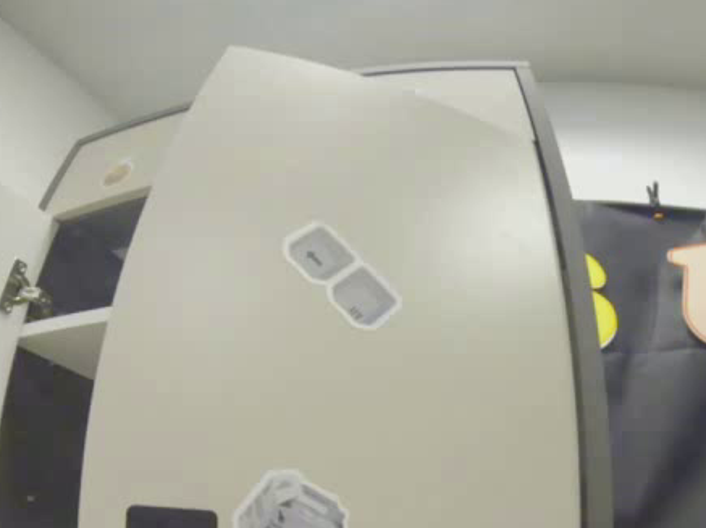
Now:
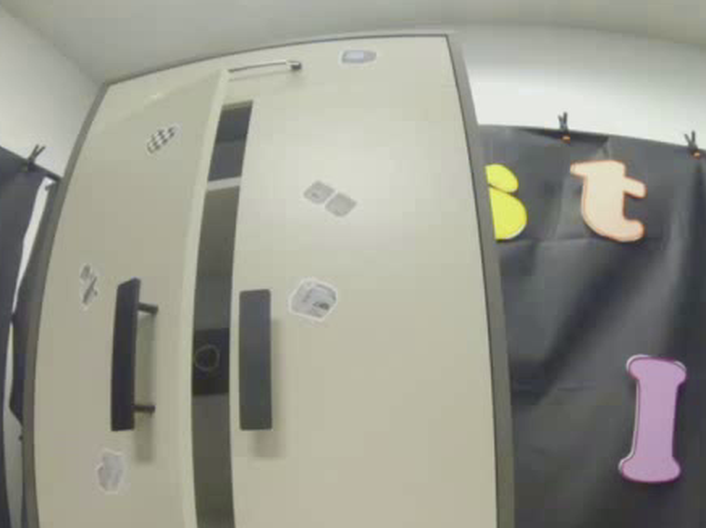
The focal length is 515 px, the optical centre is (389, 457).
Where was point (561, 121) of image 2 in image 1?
[651, 194]
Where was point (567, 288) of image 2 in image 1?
[667, 415]
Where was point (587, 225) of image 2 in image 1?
[689, 330]
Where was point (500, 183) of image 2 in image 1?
[588, 276]
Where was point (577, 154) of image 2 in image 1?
[673, 236]
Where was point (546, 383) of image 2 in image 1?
out of view
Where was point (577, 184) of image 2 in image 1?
[676, 276]
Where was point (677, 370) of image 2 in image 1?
out of view
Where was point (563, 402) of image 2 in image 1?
out of view
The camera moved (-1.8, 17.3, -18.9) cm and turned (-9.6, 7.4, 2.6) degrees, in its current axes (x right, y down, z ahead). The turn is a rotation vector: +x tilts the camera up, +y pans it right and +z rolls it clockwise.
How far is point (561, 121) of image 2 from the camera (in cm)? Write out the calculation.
Match in image 1: (651, 194)
Lens distortion: too large to triangulate
Depth ≈ 101.1 cm
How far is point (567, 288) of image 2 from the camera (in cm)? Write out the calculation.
Match in image 1: (667, 415)
Lens distortion: too large to triangulate
Depth ≈ 99.8 cm
